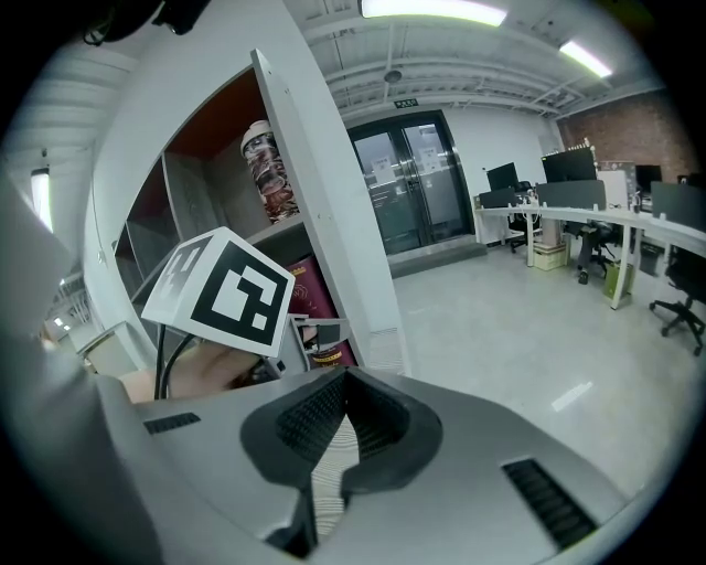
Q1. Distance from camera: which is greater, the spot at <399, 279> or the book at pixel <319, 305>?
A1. The spot at <399, 279>.

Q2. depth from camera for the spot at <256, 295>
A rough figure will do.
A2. 4 in.

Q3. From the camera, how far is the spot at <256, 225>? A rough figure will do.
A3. 13 in.

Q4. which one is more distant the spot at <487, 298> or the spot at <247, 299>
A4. The spot at <487, 298>.

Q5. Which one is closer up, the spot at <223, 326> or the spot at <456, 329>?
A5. The spot at <223, 326>.

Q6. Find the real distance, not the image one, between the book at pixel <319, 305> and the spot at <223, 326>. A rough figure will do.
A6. 5 in.

